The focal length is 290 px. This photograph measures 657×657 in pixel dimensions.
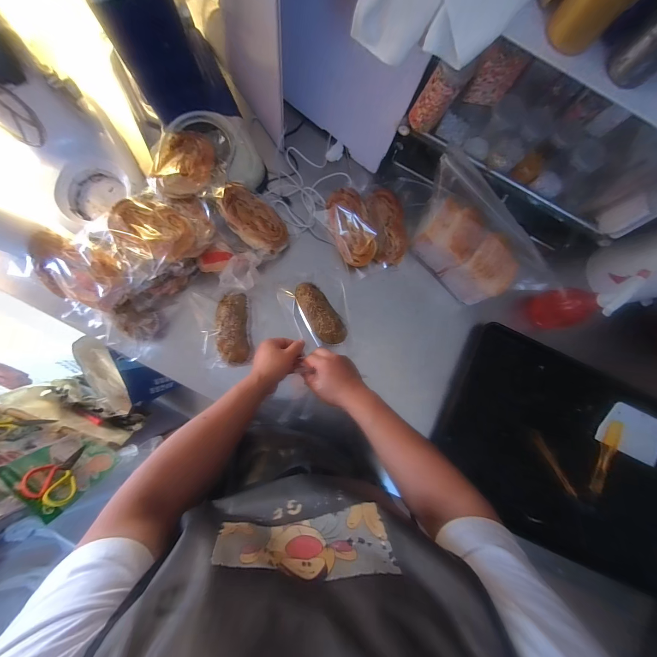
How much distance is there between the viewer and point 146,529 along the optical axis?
1.034ft

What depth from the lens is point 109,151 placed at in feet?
1.991

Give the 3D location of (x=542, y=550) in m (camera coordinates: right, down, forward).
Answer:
(0.459, 0.476, 0.622)

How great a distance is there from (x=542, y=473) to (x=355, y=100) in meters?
0.907

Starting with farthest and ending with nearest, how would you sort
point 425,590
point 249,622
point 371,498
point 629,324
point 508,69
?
1. point 629,324
2. point 508,69
3. point 371,498
4. point 425,590
5. point 249,622

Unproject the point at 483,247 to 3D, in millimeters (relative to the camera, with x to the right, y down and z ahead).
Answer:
(307, -160, 574)

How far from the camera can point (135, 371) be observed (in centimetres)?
111.1

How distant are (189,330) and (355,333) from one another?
0.356m

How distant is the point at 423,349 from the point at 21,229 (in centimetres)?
84.6

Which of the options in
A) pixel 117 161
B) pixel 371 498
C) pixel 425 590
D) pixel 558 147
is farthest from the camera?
pixel 117 161

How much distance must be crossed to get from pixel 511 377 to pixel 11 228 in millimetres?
1061

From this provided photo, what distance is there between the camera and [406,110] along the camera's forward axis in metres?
0.558

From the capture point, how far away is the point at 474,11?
0.321m

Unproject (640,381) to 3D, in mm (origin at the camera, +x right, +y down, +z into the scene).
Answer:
(750, 127, 698)

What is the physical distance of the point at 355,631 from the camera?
19.8 cm

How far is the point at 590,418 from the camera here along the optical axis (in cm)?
68.3

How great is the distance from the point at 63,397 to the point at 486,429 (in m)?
1.169

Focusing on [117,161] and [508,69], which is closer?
[508,69]

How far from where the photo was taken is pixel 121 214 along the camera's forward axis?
52.7 cm

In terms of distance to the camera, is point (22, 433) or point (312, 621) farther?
point (22, 433)

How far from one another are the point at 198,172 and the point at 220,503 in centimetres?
57.6

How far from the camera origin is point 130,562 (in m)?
0.249

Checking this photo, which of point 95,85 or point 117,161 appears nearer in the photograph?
point 117,161
